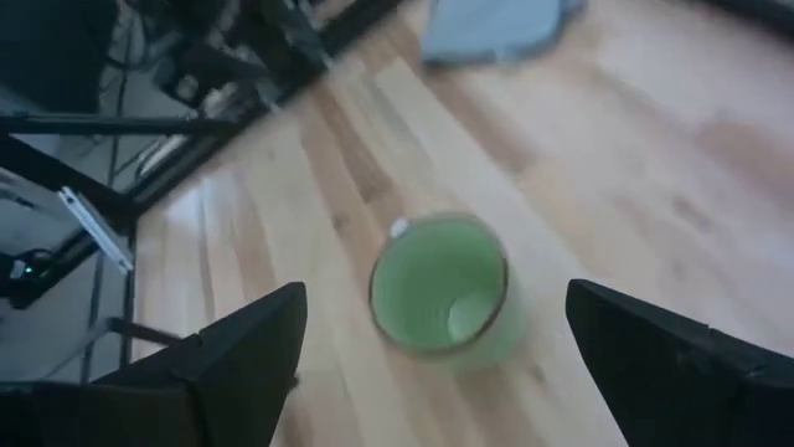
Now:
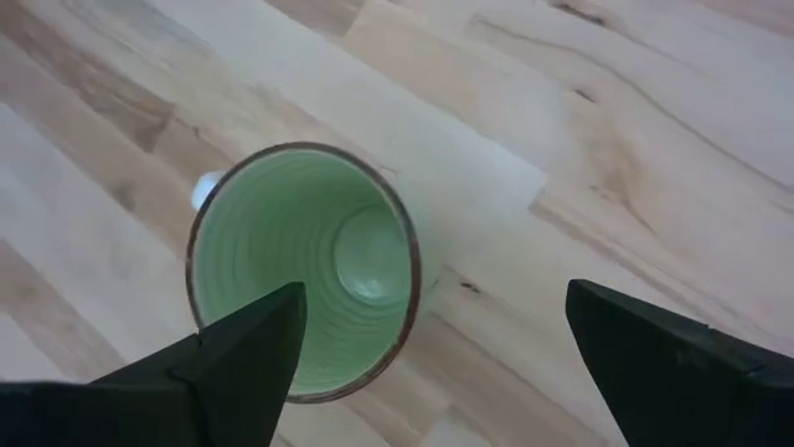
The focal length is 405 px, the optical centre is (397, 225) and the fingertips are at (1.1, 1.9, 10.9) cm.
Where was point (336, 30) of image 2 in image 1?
[511, 171]
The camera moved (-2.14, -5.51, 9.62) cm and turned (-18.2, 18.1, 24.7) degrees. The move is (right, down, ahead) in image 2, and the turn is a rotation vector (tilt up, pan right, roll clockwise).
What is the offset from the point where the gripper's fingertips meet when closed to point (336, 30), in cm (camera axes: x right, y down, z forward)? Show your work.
Same point in image 1: (511, 171)
Lens distortion: small, but there's too little parallax to triangulate reliably
Depth by eye ≈ 24.8 cm
Right of the camera = (x - centre x) × depth / focal length = (336 - 397) × 24.8 / 405 = -3.7 cm
Down from the camera = (y - centre y) × depth / focal length = (30 - 225) × 24.8 / 405 = -11.9 cm
From the fingertips = (right, down, depth) - fingertips = (-3.7, -11.9, 24.8) - (1.1, 1.9, 10.9) = (-4.8, -13.8, 13.9) cm
Between the fingers? no
